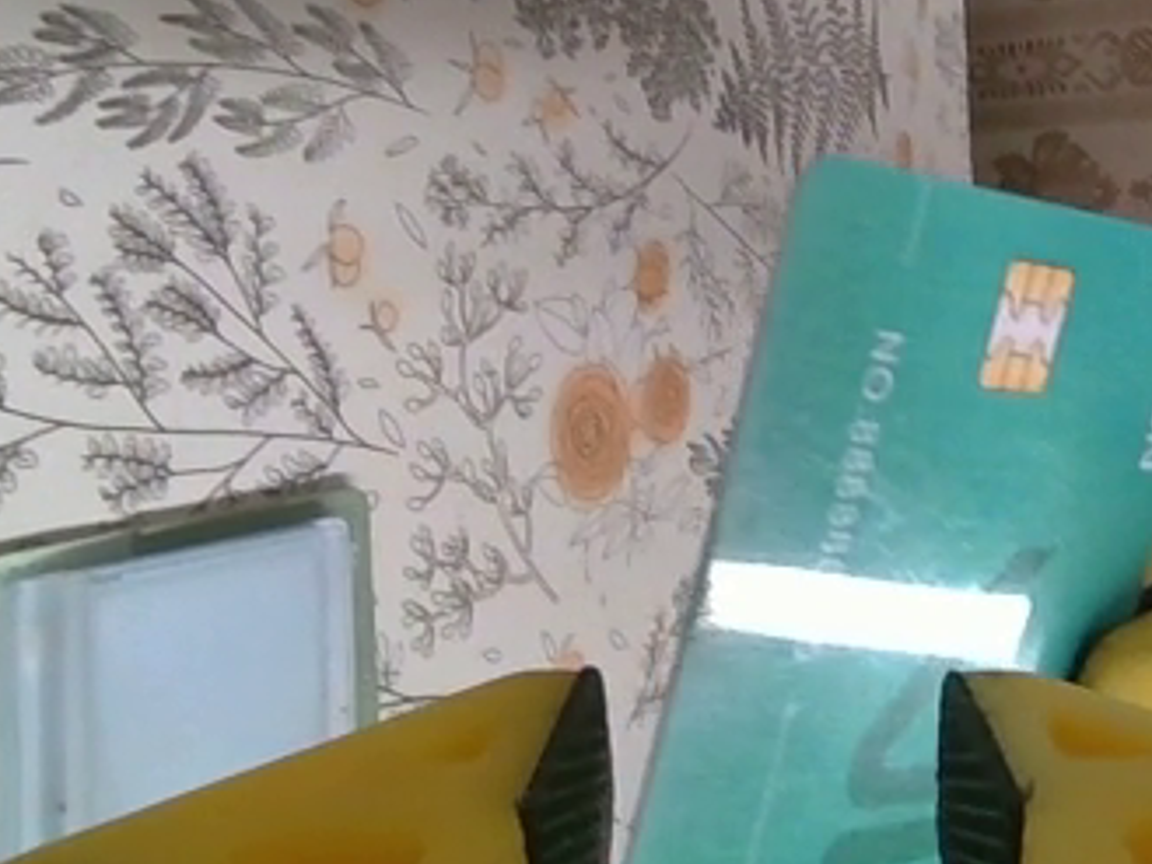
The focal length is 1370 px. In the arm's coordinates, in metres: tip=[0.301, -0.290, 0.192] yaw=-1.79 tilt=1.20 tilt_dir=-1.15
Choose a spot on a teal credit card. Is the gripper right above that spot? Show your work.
Teal credit card: pixel (975, 369)
Where the gripper would land: (648, 719)
Offset right in the image: about 0.019 m
Offset up in the image: about 0.025 m
Image right, in the arm's axes = (cos(yaw), sin(yaw)) = (cos(-1.79), sin(-1.79)) = (-0.217, -0.976)
Image up, in the arm's axes = (-sin(yaw), cos(yaw)) = (0.976, -0.217)
Move = offset right * image right + offset up * image up = 0.019 * (-0.217, -0.976) + 0.025 * (0.976, -0.217) = (0.020, -0.024) m
Goal = tip + move = (0.301, -0.290) + (0.020, -0.024) = (0.321, -0.314) m
Distance to move = sqrt(0.020^2 + (-0.024)^2) = 0.031 m
Lined up (within 0.02 m)? 0.031 >= 0.02, so no
